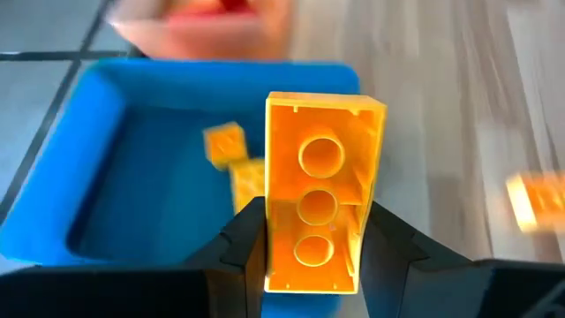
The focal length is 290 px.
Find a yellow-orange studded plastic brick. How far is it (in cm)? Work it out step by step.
Pixel: (324, 128)
Edges: (265, 191), (371, 195)
Span in pixels = √((371 − 265)² + (195 − 191)²) = 106 px
Real span ≈ 3.0 cm
Distance = focal length × real span ÷ span in pixels = 290 × 3.0 ÷ 106 = 8.2 cm
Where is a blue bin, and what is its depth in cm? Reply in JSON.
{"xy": [124, 202], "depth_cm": 28.1}
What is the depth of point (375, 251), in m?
0.077
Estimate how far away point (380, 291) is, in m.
0.074
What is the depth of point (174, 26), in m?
0.278
